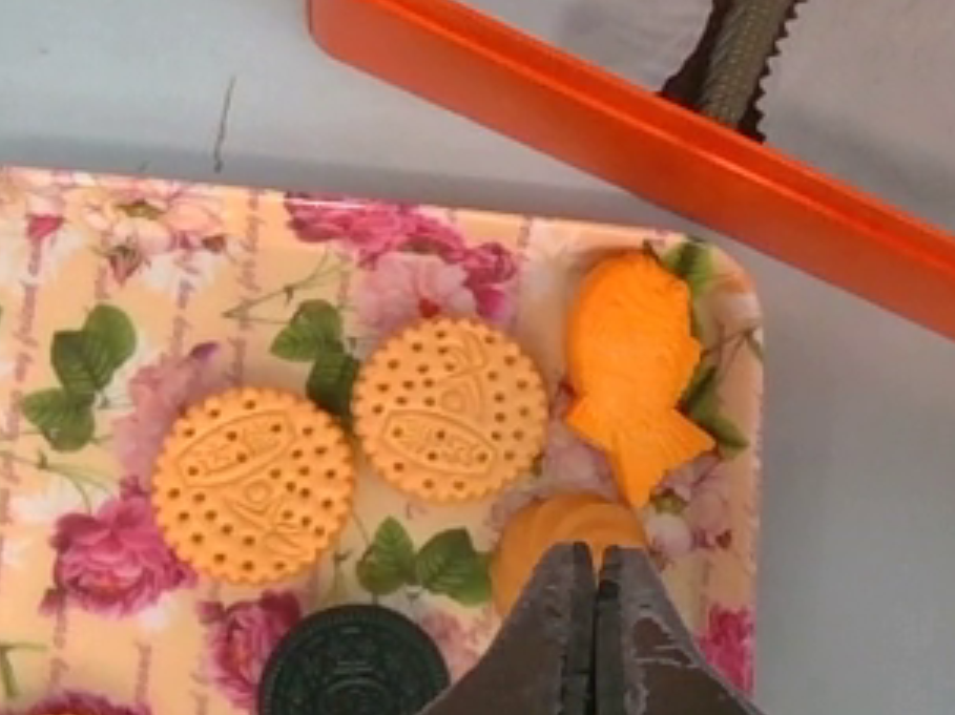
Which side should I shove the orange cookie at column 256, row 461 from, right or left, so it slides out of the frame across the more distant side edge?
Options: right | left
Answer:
left
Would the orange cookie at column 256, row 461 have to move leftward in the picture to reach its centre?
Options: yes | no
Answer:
no
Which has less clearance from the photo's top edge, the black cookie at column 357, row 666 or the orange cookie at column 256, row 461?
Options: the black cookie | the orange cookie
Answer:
the orange cookie
